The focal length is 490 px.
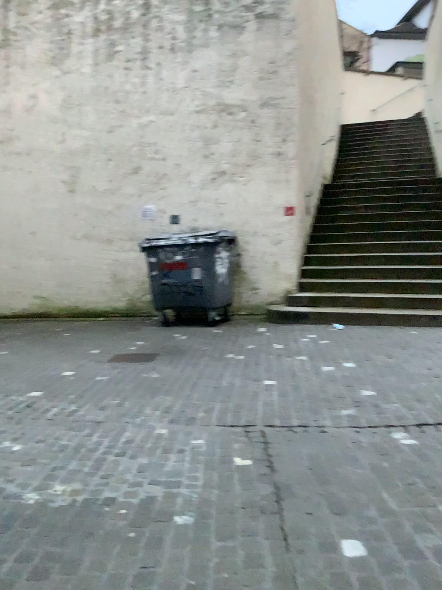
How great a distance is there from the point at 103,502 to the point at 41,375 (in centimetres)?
277

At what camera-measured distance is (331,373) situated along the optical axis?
457cm

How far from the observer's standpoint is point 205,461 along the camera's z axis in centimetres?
295

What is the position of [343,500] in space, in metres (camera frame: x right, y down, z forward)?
(0.61, 1.04, 2.42)

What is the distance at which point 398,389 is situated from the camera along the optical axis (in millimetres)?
4105

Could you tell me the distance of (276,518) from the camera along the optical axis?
2.26 meters

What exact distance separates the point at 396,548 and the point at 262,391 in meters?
2.25

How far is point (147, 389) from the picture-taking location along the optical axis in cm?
444

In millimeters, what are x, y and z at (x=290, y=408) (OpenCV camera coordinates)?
(546, 929, 3826)

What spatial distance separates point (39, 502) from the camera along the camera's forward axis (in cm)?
251

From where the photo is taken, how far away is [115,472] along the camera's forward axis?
9.30 feet

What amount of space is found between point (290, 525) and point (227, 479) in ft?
1.83

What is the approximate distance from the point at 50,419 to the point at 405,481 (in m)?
2.57

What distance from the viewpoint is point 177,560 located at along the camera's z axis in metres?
1.98

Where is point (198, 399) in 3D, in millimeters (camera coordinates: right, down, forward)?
(-186, 929, 4145)

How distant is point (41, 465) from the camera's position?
2.96 metres
